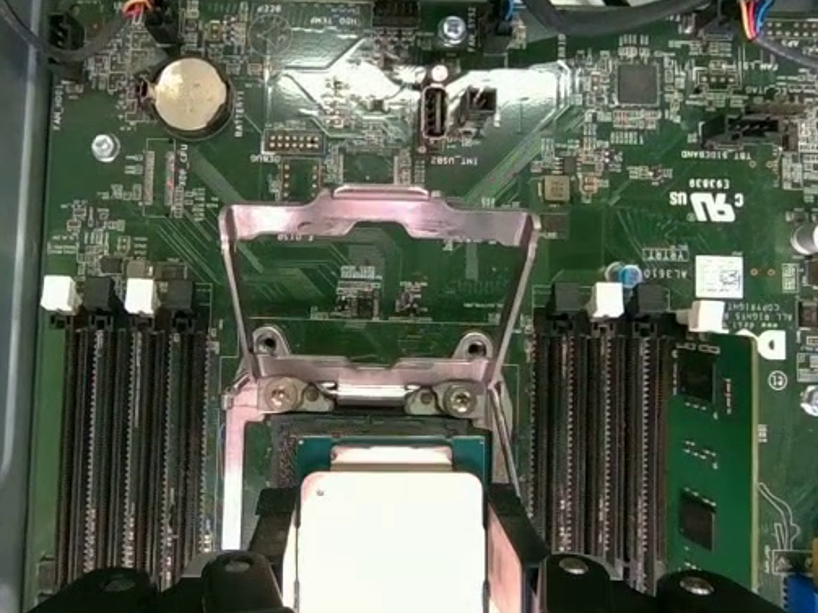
Against the chip located at 636,78, is the motherboard located at 687,365 down or up in the picture? Down.
Is it left or right that the motherboard located at 687,365 needs to move in order to be horizontally centred in the image? Left.
Should the chip located at 636,78 be moved right or left so that it lands in the horizontal middle of the photo? Left.
